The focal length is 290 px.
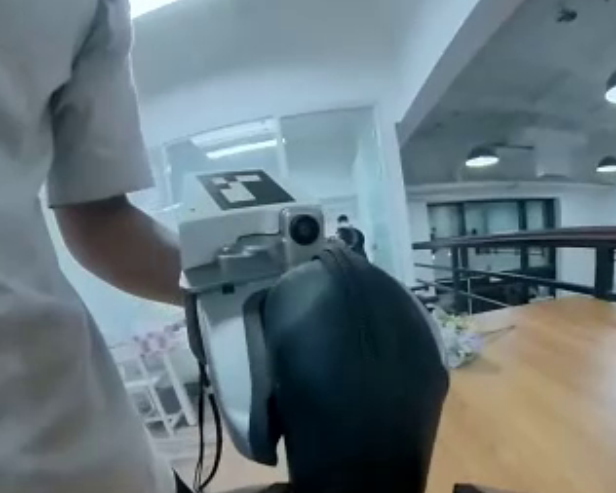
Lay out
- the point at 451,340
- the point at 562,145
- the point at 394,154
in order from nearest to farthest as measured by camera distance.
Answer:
the point at 451,340, the point at 394,154, the point at 562,145

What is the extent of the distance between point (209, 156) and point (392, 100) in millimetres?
1759

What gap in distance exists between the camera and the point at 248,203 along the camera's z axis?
0.187 m

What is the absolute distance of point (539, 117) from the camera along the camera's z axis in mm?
3757

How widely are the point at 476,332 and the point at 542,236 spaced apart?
91.5 cm

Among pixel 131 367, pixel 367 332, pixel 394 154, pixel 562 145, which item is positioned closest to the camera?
pixel 367 332

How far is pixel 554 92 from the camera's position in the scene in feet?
10.097

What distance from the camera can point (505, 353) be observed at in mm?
441

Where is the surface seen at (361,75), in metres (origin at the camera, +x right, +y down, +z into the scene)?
(0.432, -1.600, 2.697)

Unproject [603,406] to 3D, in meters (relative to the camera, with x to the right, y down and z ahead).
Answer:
(0.375, 0.176, 0.222)

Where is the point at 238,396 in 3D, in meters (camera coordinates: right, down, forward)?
(-0.027, 0.053, 0.099)

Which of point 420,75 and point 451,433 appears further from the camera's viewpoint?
point 420,75

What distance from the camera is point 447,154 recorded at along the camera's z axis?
4416 mm

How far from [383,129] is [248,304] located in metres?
2.907

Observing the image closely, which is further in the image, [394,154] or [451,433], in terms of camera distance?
[394,154]

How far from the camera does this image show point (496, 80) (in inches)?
125.13

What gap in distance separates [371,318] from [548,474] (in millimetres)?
290

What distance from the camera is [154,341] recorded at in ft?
6.496

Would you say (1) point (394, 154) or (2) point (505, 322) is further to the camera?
(1) point (394, 154)

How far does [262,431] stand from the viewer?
0.271 ft

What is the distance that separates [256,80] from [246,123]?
1.339 ft

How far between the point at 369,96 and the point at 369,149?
0.510 meters

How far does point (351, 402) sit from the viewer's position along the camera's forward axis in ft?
0.239
